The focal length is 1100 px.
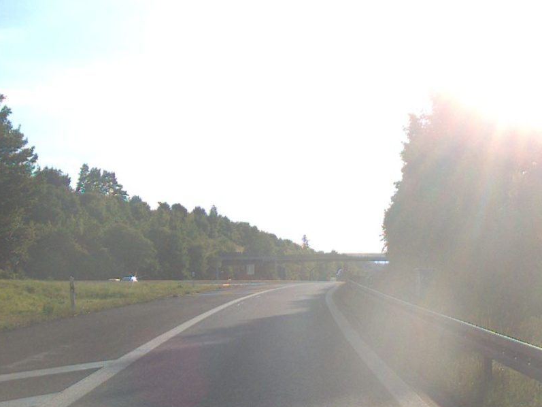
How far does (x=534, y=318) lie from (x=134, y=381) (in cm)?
1003

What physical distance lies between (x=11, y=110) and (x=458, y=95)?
25.2 meters

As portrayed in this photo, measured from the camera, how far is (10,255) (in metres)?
41.7

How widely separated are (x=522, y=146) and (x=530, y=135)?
88.6 inches

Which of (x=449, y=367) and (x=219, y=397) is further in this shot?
(x=449, y=367)

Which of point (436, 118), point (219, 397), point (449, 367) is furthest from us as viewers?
point (436, 118)

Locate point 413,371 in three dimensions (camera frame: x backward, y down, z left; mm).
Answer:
(-15365, 2254, -2010)

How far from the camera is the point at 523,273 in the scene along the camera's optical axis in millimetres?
27420

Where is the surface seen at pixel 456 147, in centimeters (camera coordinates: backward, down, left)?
(-5747, -278, -971)

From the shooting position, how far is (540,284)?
23510 millimetres

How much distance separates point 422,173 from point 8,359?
42.2 metres

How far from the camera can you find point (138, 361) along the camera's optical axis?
1632 centimetres

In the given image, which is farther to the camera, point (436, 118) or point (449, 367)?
point (436, 118)

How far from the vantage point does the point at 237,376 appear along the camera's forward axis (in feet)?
47.2

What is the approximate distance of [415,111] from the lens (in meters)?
60.9

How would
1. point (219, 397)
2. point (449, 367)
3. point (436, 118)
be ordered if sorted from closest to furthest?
1. point (219, 397)
2. point (449, 367)
3. point (436, 118)

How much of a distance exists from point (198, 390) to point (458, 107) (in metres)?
47.1

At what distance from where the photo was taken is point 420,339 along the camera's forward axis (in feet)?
61.2

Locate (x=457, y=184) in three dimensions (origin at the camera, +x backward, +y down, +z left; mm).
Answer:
(-56877, -948, -9648)

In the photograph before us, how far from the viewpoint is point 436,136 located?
56919 mm

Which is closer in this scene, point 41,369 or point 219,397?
point 219,397

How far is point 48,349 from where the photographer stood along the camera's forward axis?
1821 centimetres

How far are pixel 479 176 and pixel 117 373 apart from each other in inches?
1754
